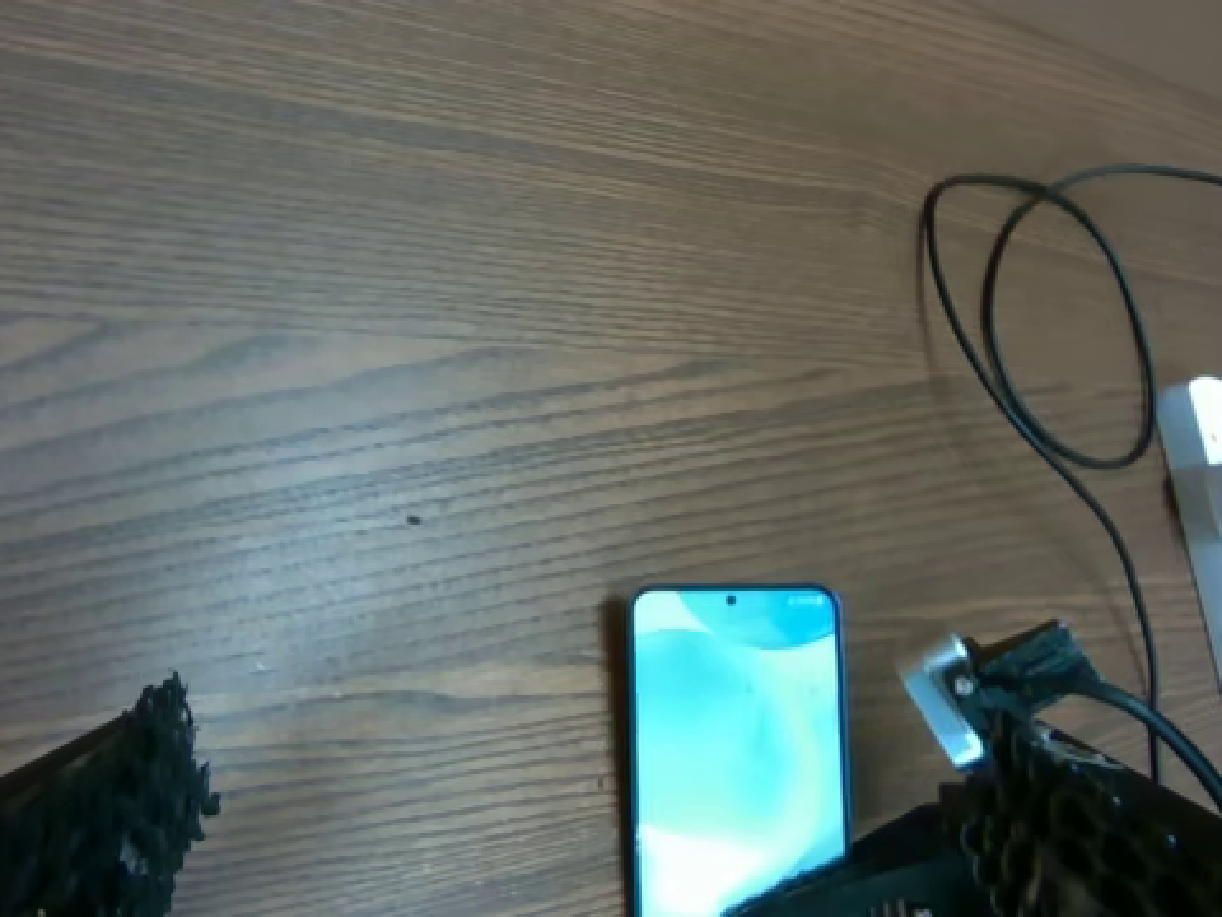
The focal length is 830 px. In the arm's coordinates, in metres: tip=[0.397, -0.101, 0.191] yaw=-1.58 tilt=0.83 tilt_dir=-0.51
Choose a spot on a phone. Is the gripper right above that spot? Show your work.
Phone: pixel (739, 742)
Spot straight below the gripper: (304, 700)
Gap right in the picture: about 0.152 m
Gap up in the picture: about -0.016 m
Picture right, in the arm's axes = (cos(yaw), sin(yaw)) = (cos(-1.58), sin(-1.58)) = (-0.009, -1.000)
Picture up, in the arm's axes = (-sin(yaw), cos(yaw)) = (1.000, -0.009)
Move = gap right * picture right + gap up * picture up = 0.152 * (-0.009, -1.000) + (-0.016) * (1.000, -0.009) = (-0.017, -0.152) m
Target = tip + move = (0.397, -0.101) + (-0.017, -0.152) = (0.380, -0.253) m
Length of the move = sqrt((-0.017)^2 + (-0.152)^2) = 0.153 m
Lined up (within 0.02 m)? 0.153 >= 0.02, so no
